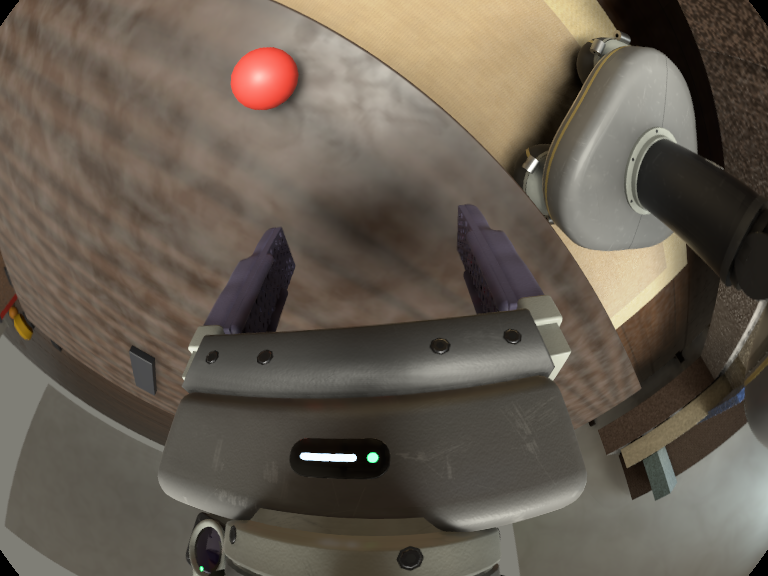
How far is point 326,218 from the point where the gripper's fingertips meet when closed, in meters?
0.08

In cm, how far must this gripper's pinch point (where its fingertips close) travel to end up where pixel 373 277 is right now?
11.1

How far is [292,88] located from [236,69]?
38mm

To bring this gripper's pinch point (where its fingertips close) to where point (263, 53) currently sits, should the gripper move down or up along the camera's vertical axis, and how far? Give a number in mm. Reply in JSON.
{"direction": "up", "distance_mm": 106}

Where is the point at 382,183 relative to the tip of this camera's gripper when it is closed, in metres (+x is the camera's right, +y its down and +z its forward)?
(0.006, -0.050, 0.050)

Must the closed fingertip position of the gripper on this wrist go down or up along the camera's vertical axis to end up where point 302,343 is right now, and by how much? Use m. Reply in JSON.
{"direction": "down", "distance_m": 0.042}

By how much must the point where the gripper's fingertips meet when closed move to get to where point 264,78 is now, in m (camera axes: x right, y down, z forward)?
(-0.060, -0.089, -0.034)

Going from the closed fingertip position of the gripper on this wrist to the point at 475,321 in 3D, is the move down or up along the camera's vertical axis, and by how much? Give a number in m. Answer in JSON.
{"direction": "down", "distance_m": 0.037}

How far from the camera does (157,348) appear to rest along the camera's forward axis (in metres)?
0.34

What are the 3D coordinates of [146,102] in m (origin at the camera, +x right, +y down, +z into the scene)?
(-0.191, -0.149, 0.131)

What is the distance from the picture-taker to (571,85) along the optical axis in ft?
1.49

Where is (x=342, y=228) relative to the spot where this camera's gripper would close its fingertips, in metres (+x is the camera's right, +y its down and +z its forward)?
(-0.027, -0.020, 0.074)

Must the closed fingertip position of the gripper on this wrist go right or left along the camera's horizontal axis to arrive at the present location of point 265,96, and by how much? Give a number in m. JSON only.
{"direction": "left", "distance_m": 0.062}

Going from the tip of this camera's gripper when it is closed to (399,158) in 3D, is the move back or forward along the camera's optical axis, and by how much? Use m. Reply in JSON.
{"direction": "forward", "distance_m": 0.038}

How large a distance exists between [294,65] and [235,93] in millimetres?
39

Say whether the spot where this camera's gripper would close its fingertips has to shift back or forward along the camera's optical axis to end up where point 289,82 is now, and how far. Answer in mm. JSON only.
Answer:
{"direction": "back", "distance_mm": 22}

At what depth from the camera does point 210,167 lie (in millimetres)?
179

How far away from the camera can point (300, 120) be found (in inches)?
6.50

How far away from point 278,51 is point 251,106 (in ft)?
0.13

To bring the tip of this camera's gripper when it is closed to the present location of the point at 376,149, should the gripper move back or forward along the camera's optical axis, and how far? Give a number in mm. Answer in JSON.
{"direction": "forward", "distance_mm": 33}
